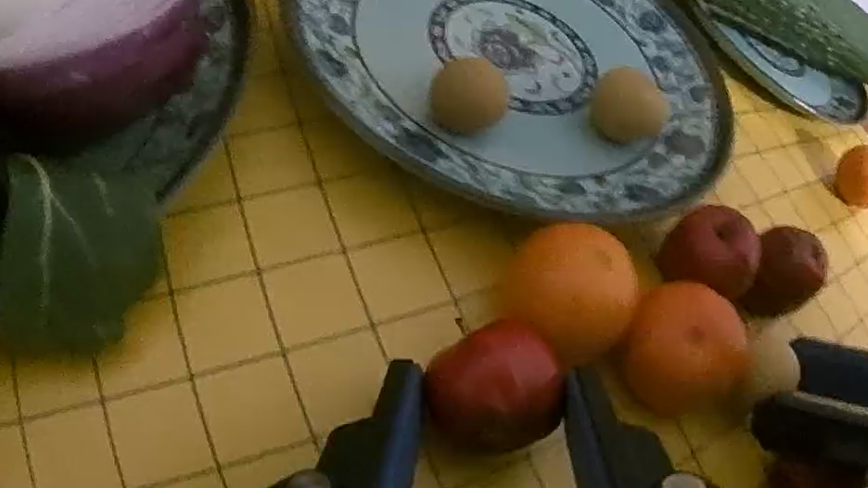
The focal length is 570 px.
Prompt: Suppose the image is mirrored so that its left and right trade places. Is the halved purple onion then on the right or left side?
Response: Right.

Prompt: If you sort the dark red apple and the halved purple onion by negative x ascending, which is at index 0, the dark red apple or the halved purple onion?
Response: The dark red apple.

